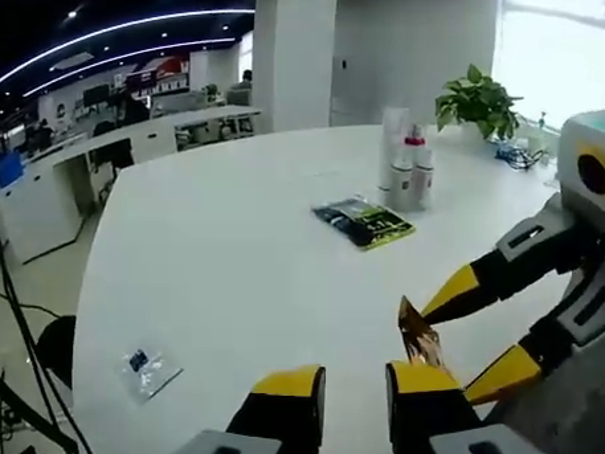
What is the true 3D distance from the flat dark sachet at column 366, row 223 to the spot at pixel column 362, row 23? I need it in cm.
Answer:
I get 350.0 centimetres.
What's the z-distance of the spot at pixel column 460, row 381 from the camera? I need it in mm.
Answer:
184 millimetres from the camera.
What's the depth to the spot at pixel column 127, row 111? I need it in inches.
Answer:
It's about 117.2 inches away.
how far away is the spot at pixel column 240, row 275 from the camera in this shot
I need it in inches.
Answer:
13.0 inches from the camera.
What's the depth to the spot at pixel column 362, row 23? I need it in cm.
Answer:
The depth is 276.5 centimetres.
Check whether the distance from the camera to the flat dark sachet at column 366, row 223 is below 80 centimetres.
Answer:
yes
